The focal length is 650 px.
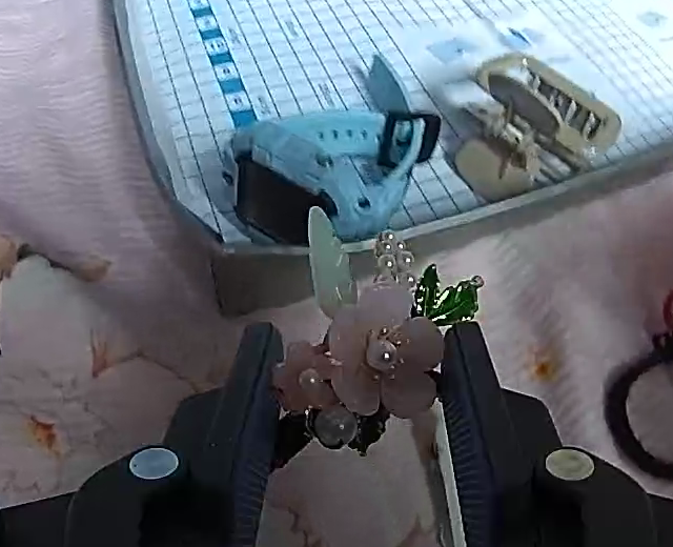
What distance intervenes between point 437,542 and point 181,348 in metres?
0.10

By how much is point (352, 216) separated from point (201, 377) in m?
0.07

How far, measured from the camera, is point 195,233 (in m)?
0.19

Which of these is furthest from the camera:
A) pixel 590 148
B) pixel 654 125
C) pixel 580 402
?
pixel 654 125

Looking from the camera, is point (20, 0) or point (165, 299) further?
point (20, 0)

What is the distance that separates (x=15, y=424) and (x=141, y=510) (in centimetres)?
11.6

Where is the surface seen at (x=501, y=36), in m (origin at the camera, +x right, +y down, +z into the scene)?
(0.086, -0.121, 0.311)

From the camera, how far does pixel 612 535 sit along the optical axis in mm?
68

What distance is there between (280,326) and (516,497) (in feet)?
0.45

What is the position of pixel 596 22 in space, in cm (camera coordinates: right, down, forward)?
(14.9, -13.9, 32.6)

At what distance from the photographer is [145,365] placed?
18.4 centimetres

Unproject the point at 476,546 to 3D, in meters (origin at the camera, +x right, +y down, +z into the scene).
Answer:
(0.018, 0.037, 0.079)

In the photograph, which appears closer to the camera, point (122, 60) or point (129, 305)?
point (129, 305)

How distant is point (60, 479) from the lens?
0.16m

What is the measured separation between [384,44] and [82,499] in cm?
26.7

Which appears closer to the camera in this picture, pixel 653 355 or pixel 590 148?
pixel 653 355

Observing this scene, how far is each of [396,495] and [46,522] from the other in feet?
0.41

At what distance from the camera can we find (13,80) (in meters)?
0.26

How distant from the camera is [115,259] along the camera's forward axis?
0.21 metres

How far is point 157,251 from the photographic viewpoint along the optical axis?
0.22 metres

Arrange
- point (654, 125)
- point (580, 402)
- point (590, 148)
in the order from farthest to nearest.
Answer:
point (654, 125) > point (590, 148) > point (580, 402)

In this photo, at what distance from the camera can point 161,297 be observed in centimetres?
20.8

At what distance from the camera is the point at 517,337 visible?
0.21 m
